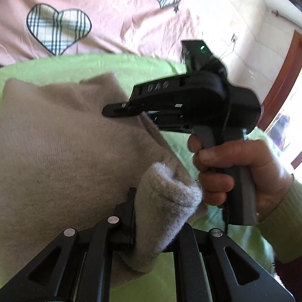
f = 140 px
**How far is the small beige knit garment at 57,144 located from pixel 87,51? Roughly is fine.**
39 cm

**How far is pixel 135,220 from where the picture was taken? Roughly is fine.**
8 cm

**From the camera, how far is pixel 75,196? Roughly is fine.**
11 cm

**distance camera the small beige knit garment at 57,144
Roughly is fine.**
12 cm

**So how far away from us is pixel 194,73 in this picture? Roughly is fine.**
10 cm

